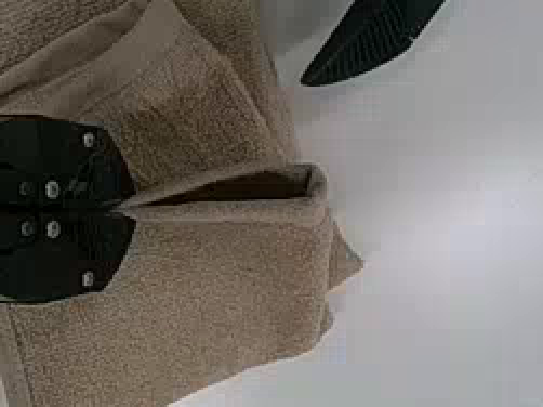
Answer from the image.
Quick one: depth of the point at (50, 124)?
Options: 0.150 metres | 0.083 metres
0.150 metres
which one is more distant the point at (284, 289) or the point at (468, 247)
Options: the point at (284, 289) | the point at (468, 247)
the point at (468, 247)
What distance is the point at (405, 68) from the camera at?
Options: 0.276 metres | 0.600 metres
0.276 metres
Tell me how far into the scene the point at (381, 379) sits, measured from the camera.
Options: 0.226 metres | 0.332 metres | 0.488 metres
0.332 metres
